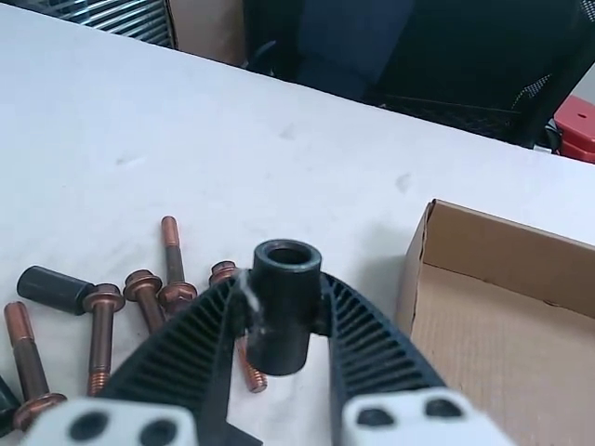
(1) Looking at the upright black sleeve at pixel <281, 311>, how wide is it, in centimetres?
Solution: Approximately 2cm.
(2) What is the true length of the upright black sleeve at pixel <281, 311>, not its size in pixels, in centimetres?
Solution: Approximately 4cm.
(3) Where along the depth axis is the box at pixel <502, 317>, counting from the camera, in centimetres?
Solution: Approximately 26cm.
